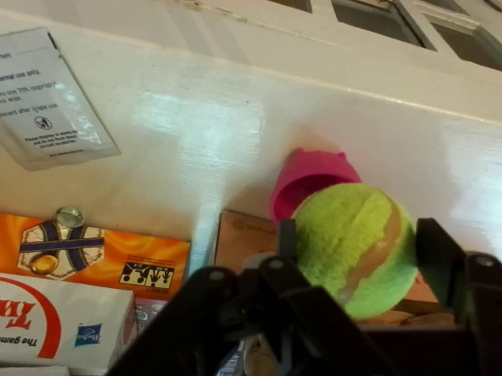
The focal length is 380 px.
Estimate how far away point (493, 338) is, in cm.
8.2
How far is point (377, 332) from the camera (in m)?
0.095
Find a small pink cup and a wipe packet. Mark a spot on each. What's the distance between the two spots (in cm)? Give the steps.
Small pink cup: pixel (318, 165), depth ≈ 21.3 cm
Wipe packet: pixel (35, 104), depth ≈ 21.0 cm
Difference in the image plane ≈ 15.8 cm
Depth difference = 21.3 − 21.0 = 0.3 cm
Straight-line distance = √(difference in the image plane² + depth difference²) = √(15.8² + 0.3²) = 15.8 cm
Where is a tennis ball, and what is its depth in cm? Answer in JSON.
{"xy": [351, 256], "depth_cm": 15.3}
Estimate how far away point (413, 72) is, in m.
0.250
